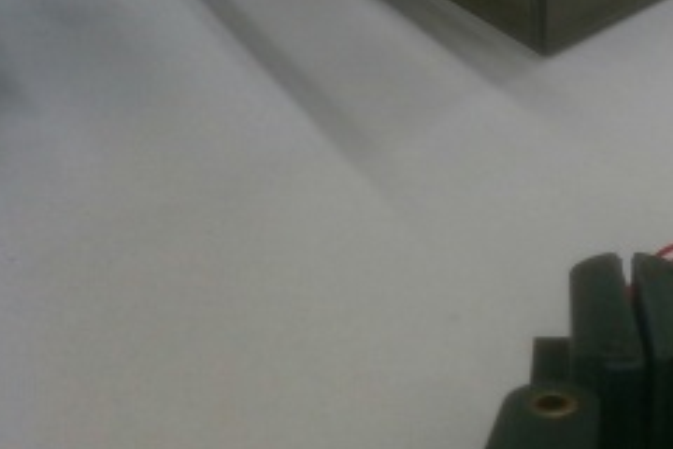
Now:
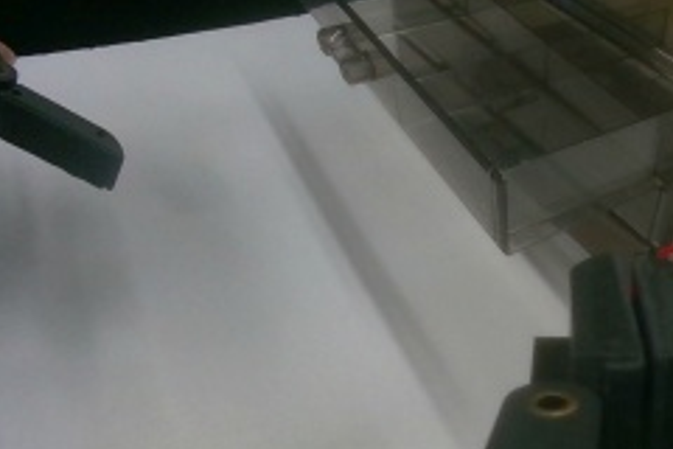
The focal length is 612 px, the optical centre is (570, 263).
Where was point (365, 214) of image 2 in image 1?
[261, 13]
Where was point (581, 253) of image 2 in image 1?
[479, 23]
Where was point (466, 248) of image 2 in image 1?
[364, 29]
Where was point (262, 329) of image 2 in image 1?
[161, 106]
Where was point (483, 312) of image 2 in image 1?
[381, 74]
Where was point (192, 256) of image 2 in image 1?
[85, 59]
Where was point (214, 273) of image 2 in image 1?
[110, 70]
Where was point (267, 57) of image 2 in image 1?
out of view
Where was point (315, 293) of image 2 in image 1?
[213, 75]
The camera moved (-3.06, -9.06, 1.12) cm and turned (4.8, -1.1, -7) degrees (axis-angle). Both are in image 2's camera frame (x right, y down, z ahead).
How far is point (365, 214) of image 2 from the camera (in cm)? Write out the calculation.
Same point in image 1: (261, 13)
Lens distortion: small
Without the rotation = (261, 13) rotated by (-4.8, 1.1, 7) degrees = (313, 40)
Disparity in y = 40 − 214 = -174 px
Pixels from centre = 40 − 263 = -223 px
Depth = (focal length × move down − pixels from centre × move ahead) ÷ disparity = (612 × (-9.06) − (-223) × 1.12) ÷ (-174) = (-5544.72 − (-249.76)) ÷ (-174) = -5294.96 ÷ (-174) = 30.4 cm
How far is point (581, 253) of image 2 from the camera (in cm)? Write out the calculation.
Same point in image 1: (479, 23)
Lens distortion: small
Without the rotation = (479, 23) rotated by (-4.8, 1.1, 7) degrees = (519, 73)
Disparity in y = 73 − 253 = -180 px
Pixels from centre = 73 − 263 = -190 px
Depth = (focal length × move down − pixels from centre × move ahead) ÷ disparity = (612 × (-9.06) − (-190) × 1.12) ÷ (-180) = (-5544.72 − (-212.8)) ÷ (-180) = -5331.92 ÷ (-180) = 29.6 cm
